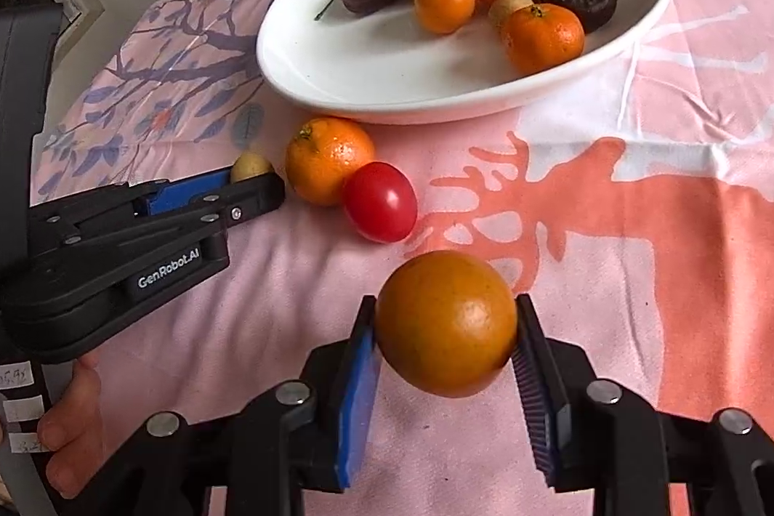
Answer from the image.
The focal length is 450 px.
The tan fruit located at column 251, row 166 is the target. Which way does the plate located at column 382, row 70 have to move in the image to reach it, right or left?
Left.
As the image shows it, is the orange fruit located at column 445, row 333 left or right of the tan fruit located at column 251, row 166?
Right.
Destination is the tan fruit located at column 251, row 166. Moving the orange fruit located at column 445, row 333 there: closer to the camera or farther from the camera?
Farther.
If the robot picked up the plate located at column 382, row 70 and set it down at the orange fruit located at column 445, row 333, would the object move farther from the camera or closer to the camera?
Closer.
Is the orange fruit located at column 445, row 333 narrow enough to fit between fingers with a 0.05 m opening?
Yes.
